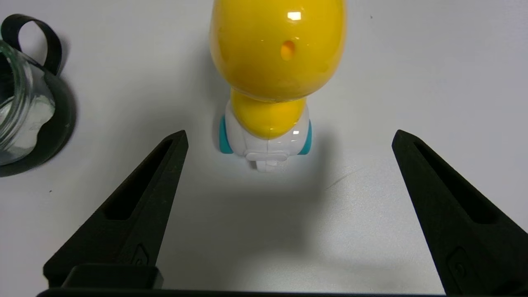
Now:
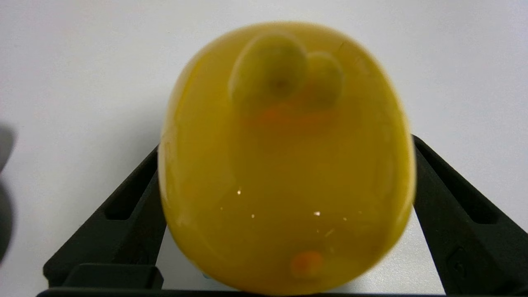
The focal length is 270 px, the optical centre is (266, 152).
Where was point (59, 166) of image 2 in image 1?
[101, 70]
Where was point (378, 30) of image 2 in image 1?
out of view
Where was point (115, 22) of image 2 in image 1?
out of view
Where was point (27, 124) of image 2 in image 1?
[72, 37]
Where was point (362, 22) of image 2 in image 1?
out of view
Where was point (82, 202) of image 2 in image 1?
[122, 97]
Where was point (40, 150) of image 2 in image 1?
[85, 58]
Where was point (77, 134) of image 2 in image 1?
[113, 47]
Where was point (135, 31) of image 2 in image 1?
out of view
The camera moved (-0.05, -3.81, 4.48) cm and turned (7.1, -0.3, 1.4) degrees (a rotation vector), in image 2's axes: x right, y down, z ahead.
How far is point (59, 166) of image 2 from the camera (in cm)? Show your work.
In image 1: (101, 70)
Lens distortion: small
With the camera's turn undone = (101, 70) rotated by (-7.1, 0.3, -1.4) degrees = (106, 109)
Disparity in y = 109 − 166 = -57 px
Pixels from centre = 109 − 152 = -43 px
Depth = (focal length × move down − pixels from centre × move ahead) / disparity = (270 × (-3.81) − (-43) × 4.48) / (-57) = (-1028.7 − (-192.64)) / (-57) = -836.06 / (-57) = 14.7 cm
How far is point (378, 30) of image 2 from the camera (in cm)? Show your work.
In image 1: out of view, so can't triangulate
Depth by eye ≈ 20.0 cm
